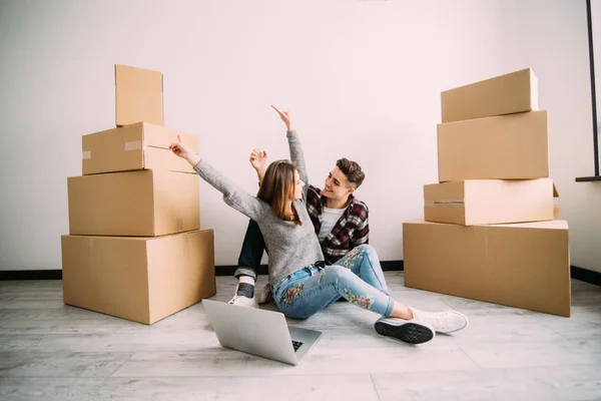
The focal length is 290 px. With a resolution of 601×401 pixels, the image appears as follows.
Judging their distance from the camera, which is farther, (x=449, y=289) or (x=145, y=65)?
(x=145, y=65)

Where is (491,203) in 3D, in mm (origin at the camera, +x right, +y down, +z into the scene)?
(878, 12, 1333)

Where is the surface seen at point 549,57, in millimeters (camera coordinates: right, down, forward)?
(1514, -868, 1762)

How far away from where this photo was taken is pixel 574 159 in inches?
67.1

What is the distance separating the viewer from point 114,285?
124 centimetres

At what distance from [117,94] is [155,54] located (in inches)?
29.6

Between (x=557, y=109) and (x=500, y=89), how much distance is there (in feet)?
2.52

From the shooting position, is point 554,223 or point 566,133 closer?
point 554,223

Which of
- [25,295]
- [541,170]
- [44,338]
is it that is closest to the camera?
[44,338]

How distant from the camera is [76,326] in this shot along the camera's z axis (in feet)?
3.85

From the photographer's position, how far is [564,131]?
1.74 m

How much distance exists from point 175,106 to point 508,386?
2017 mm

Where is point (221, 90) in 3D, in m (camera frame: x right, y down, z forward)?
(-0.50, -0.69, 1.83)

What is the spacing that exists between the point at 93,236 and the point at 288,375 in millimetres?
1121

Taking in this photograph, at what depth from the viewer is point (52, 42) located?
181cm

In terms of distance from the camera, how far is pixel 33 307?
4.57 feet

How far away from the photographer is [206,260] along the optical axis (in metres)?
1.47

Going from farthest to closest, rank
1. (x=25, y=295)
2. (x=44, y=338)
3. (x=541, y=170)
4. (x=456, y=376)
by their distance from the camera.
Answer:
(x=25, y=295), (x=541, y=170), (x=44, y=338), (x=456, y=376)

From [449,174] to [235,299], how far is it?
1184mm

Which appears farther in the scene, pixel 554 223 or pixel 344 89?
pixel 344 89

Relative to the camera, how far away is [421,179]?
1.89 metres

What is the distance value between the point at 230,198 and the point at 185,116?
973mm

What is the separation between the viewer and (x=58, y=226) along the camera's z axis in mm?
1860
